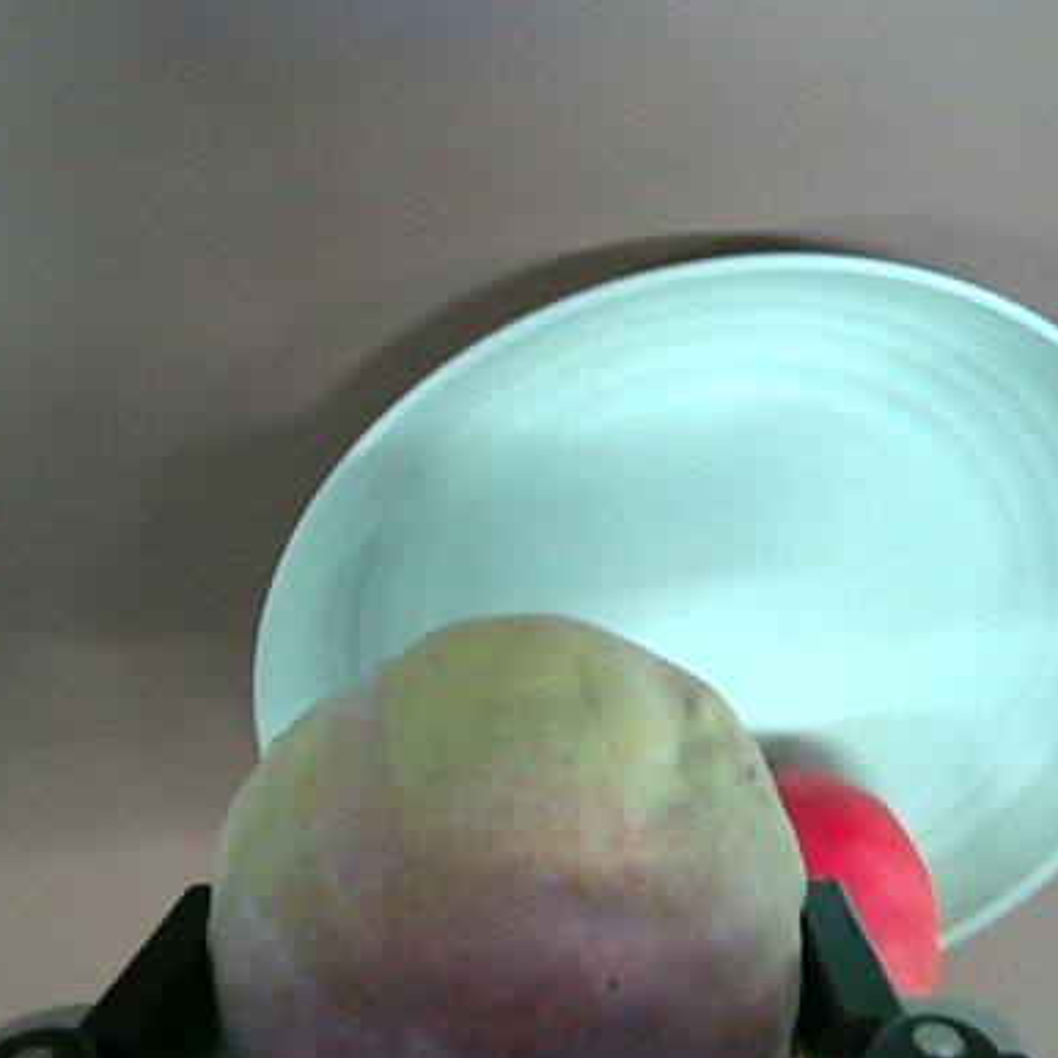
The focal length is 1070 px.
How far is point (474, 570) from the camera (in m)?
0.251
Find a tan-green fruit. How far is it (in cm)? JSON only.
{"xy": [504, 932], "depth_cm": 11.9}
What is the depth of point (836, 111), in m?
0.212
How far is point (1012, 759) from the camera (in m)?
0.289
